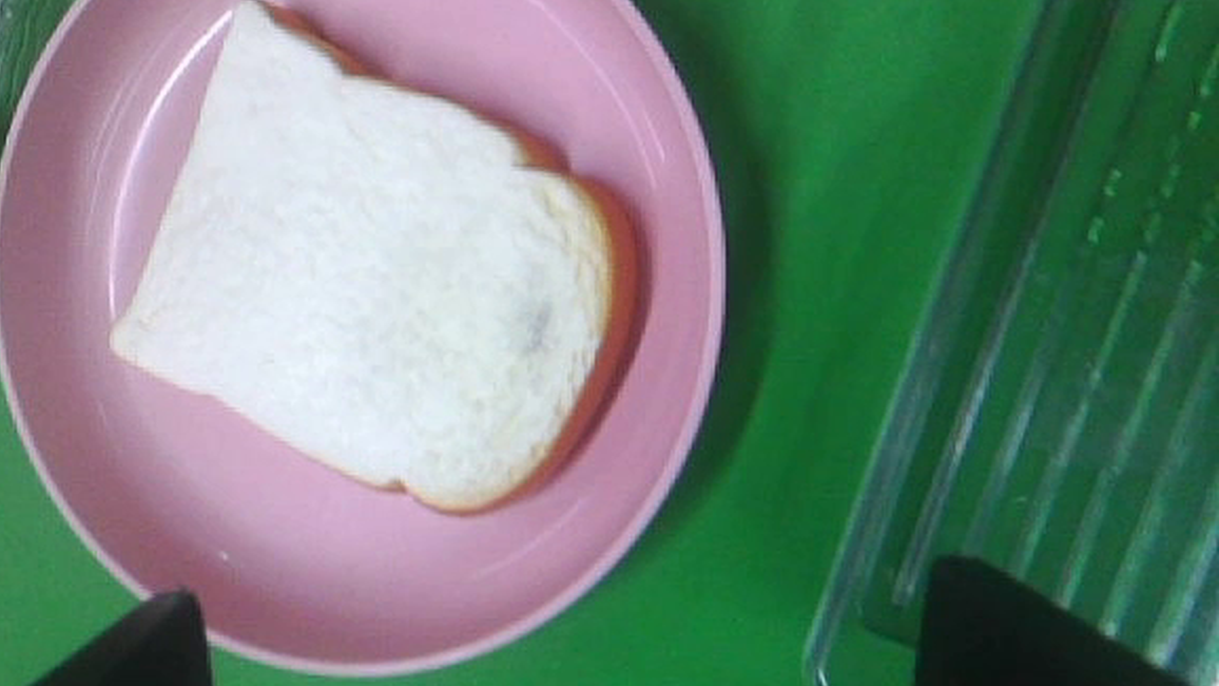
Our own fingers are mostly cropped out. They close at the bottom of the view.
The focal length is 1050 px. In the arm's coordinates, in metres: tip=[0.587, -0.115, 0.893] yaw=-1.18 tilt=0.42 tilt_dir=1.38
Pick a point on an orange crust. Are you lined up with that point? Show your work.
Orange crust: pixel (612, 357)
Spot straight below the gripper: (751, 417)
Gap right in the picture ≈ -0.033 m
Gap up in the picture ≈ 0.016 m
Picture right, in the arm's axes = (cos(yaw), sin(yaw)) = (cos(-1.18), sin(-1.18)) = (0.381, -0.925)
Picture up, in the arm's axes = (-sin(yaw), cos(yaw)) = (0.925, 0.381)
Move = gap right × picture right + gap up × picture up = -0.033 × (0.381, -0.925) + 0.016 × (0.925, 0.381) = (0.002, 0.037) m
New position = tip + move = (0.587, -0.115) + (0.002, 0.037) = (0.589, -0.078) m
Length of the move = √(0.002² + 0.037²) = 0.037 m
Lined up (within 0.02 m)? 0.037 ≥ 0.02, so no
